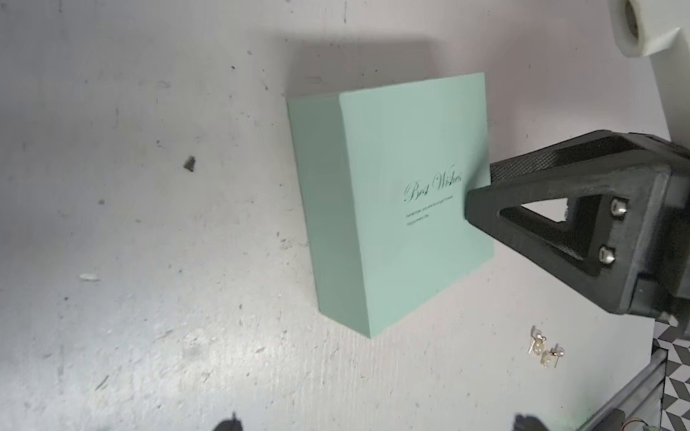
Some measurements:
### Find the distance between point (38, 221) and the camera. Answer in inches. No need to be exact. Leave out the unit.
5

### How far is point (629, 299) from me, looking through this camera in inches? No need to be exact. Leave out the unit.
7

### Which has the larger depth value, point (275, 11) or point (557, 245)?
point (557, 245)

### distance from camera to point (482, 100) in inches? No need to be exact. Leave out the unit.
8

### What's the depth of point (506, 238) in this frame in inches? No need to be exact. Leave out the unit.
8

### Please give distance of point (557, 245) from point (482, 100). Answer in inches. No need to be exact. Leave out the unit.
3

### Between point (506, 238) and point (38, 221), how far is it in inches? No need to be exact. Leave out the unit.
7

